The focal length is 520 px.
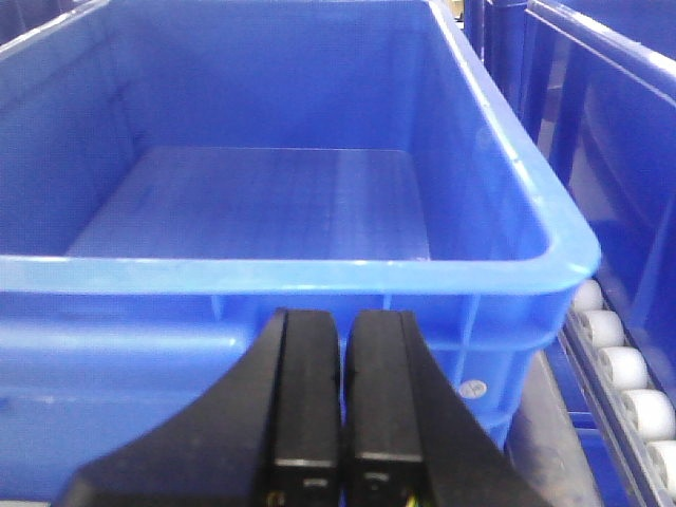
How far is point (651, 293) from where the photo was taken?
1.101 feet

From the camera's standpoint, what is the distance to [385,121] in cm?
54.8

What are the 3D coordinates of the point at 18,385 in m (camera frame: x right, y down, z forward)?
(-0.095, 0.048, 0.163)

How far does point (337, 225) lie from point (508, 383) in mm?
284

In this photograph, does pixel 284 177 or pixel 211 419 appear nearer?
pixel 211 419

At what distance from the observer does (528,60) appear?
504 mm

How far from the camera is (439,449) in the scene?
7.3cm

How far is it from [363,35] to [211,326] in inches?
17.12

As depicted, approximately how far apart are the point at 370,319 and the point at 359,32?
0.451 metres

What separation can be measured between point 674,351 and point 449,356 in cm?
15.5

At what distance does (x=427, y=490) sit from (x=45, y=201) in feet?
1.234

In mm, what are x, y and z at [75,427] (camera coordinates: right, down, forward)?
(-88, 70, 186)

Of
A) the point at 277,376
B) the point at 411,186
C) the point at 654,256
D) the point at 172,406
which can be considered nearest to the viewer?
the point at 277,376

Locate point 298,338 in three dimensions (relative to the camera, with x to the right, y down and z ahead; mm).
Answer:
(-5, 22, 104)

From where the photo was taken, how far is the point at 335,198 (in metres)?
0.501

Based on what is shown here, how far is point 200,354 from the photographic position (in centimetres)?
14.7

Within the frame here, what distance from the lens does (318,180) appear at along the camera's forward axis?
52.4cm

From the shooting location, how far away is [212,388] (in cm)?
8.4

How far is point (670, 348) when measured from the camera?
0.300m

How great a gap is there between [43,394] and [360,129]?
0.442 m

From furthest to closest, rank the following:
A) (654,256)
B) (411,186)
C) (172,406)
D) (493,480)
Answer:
(411,186)
(654,256)
(172,406)
(493,480)

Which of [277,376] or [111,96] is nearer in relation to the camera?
[277,376]

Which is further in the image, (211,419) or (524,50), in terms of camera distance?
(524,50)
